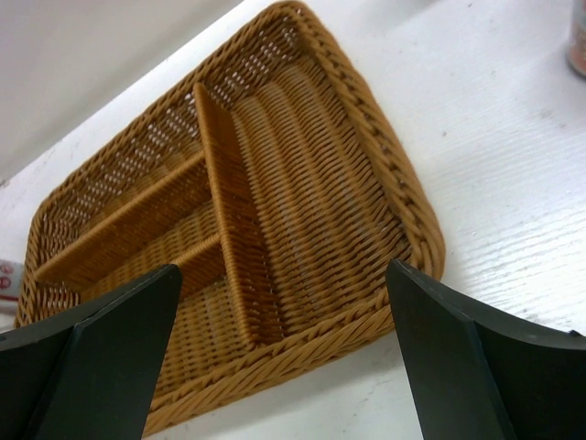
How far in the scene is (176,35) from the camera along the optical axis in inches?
21.13

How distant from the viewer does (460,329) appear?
0.083 metres

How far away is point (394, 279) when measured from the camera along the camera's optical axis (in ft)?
0.454

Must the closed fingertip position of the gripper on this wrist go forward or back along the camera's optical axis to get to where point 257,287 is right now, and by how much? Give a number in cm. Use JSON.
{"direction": "forward", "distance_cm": 10.3}

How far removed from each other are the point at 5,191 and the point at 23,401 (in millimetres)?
819

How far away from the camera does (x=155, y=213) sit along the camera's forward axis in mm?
345

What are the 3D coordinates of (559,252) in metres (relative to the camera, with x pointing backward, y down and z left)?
(-0.199, 0.016, -0.148)

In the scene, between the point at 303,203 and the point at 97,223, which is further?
the point at 97,223

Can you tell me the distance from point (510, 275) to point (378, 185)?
0.101 m

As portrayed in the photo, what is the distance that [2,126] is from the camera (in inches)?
25.23

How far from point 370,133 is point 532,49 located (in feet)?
0.455

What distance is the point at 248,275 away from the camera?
247mm

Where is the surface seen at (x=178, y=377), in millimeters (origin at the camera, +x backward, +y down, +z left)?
(-301, 129, 98)

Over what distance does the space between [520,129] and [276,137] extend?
194 millimetres

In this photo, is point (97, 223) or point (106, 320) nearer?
point (106, 320)

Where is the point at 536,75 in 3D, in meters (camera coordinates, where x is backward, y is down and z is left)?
(-0.239, -0.099, -0.162)

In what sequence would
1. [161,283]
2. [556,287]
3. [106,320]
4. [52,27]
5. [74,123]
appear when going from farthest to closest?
[74,123] → [52,27] → [556,287] → [161,283] → [106,320]

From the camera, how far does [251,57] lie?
0.342 metres

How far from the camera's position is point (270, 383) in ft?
0.814

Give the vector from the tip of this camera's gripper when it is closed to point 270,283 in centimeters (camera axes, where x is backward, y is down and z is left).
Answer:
(-12.2, 2.6, 1.3)

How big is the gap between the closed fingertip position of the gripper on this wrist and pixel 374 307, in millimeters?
60

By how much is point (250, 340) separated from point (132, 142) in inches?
10.96

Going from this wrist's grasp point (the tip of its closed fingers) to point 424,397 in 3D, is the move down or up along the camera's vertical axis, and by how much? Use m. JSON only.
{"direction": "down", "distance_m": 0.033}

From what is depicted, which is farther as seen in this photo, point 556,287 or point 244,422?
point 244,422

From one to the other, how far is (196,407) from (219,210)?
0.422 ft

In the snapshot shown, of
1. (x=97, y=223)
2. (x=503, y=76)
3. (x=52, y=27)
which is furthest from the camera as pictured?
(x=52, y=27)

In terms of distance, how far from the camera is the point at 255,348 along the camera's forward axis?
0.212 metres
